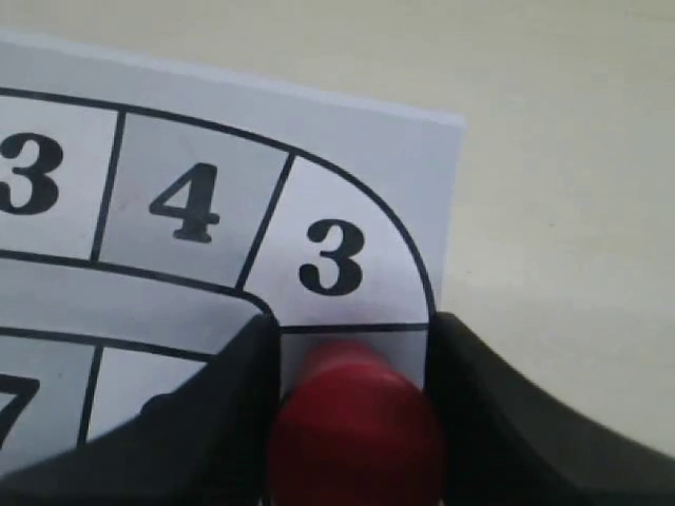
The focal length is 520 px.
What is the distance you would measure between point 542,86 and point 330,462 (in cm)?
13.2

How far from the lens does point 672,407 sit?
160 mm

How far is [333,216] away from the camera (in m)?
0.15

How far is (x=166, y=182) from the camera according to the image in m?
0.15

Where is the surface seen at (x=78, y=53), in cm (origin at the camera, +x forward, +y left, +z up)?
(15.5, 7.6, 5.3)

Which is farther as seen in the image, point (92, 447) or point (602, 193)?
point (602, 193)

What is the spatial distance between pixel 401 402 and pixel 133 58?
12.5 centimetres

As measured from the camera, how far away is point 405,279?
0.15 metres

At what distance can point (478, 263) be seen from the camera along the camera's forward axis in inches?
6.26

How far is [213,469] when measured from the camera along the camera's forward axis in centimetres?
6.5

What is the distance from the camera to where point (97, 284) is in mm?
148

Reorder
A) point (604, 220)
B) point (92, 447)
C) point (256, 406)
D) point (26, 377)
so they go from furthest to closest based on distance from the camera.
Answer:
1. point (604, 220)
2. point (26, 377)
3. point (256, 406)
4. point (92, 447)

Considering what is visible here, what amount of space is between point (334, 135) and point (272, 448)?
9.3 centimetres

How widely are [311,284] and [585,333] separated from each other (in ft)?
0.28

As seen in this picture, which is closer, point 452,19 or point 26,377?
point 26,377

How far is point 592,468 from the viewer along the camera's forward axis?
59 mm

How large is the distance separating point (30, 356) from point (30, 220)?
0.124 feet

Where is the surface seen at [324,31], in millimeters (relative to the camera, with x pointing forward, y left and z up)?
(163, 4, 63)

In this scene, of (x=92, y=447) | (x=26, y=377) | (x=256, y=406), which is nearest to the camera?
(x=92, y=447)

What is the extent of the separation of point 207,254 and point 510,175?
9.6 cm

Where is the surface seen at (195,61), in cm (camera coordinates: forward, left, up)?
(15.8, 4.2, 5.1)

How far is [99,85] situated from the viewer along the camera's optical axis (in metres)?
0.15

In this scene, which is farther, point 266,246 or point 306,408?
point 266,246
